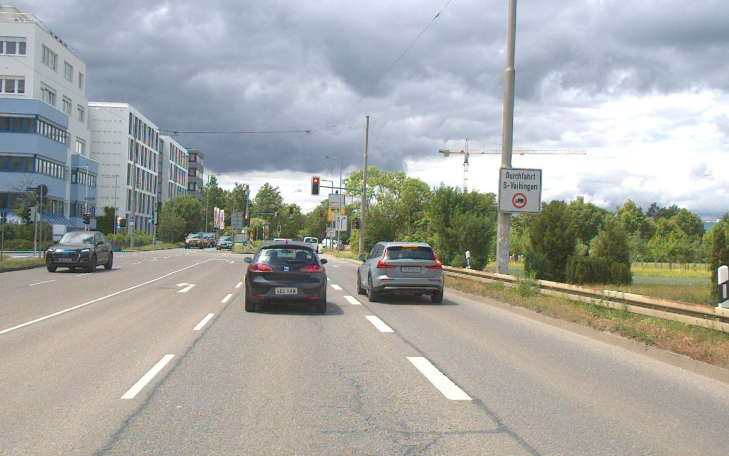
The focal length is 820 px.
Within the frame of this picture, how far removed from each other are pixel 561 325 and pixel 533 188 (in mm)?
9595

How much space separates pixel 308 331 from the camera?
13.9 metres

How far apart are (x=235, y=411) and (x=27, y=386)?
254 cm

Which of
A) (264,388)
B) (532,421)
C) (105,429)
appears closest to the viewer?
(105,429)

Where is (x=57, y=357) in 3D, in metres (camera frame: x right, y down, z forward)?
(-3.88, 1.56, 10.22)

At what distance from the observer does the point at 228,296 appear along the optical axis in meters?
21.8

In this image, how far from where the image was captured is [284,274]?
54.0 feet

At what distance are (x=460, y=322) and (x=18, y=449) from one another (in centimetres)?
1084

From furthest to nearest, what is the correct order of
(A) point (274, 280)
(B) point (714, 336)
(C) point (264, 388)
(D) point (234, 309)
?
(D) point (234, 309) → (A) point (274, 280) → (B) point (714, 336) → (C) point (264, 388)

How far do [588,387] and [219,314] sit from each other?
916 cm

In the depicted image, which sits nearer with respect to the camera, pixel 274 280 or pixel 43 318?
pixel 43 318

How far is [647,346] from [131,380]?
7140 mm

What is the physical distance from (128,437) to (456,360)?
17.7 feet

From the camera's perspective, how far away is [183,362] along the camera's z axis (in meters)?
10.1

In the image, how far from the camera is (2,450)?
5.77 m

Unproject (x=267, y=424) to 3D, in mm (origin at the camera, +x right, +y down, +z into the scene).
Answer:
(-813, 1566, 6828)

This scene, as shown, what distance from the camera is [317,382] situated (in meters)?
8.93

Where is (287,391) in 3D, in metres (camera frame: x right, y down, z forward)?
(-0.79, 1.59, 8.35)

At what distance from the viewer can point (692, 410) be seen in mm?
7824

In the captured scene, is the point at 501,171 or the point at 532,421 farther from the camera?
the point at 501,171

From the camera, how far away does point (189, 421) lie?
6895 mm

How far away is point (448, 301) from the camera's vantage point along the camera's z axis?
70.8ft

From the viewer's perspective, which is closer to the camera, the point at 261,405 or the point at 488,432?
the point at 488,432
